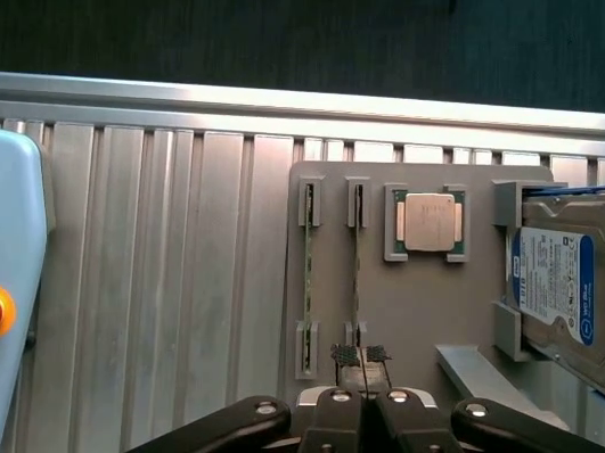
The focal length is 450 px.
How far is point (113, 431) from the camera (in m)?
0.34
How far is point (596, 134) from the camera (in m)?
0.37
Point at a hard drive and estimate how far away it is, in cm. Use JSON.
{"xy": [598, 310], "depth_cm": 22.7}
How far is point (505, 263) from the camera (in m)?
0.35
